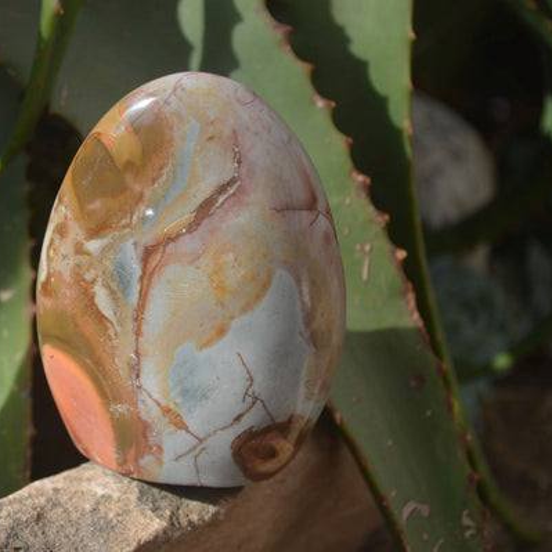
For a two-finger grasp, how wide is the polychrome jasper free form at x=190, y=287, in centimeters? Return JSON. Answer: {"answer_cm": 8.4}
